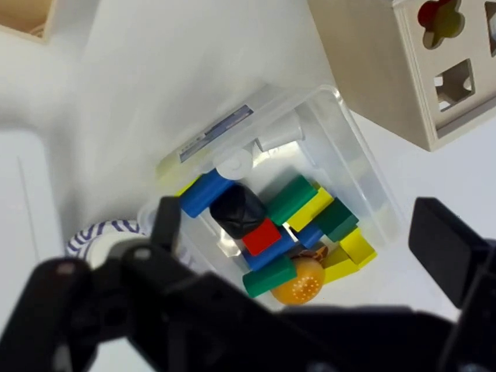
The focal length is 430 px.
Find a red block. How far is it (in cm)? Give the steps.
Pixel: (262, 237)
Endpoints: (247, 249), (275, 226)
Size in the image = √((275 - 247)² + (249 - 226)²) = 36 px
True size ≈ 4.2 cm
Depth = focal length × true size / size in the image = 430 × 4.2 / 36 = 50.2 cm
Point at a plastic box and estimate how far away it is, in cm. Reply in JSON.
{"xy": [344, 142], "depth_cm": 40.5}
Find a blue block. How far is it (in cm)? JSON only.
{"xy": [205, 192], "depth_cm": 44.7}
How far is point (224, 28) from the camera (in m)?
0.41
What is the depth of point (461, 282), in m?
0.13
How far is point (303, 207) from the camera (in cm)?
50.4
